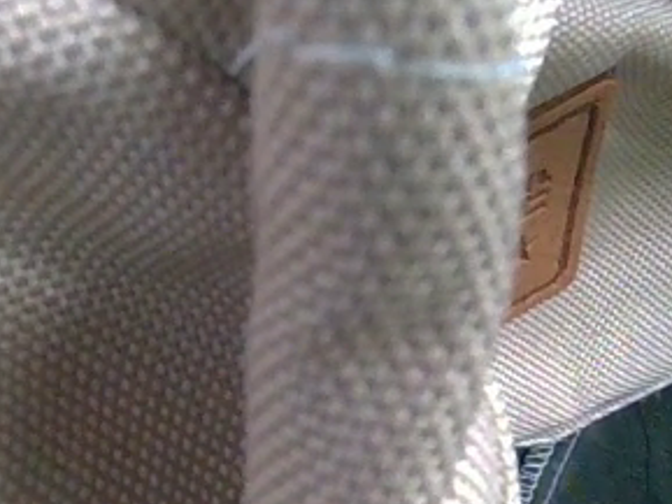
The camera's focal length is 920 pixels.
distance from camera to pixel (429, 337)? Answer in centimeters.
6.1 cm.

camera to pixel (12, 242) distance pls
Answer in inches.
2.8 in.

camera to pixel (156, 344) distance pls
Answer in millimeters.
74 mm.

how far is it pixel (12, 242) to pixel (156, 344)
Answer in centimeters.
1.4 cm.

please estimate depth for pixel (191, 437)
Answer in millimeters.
76 mm.

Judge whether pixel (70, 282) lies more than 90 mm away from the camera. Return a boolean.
False

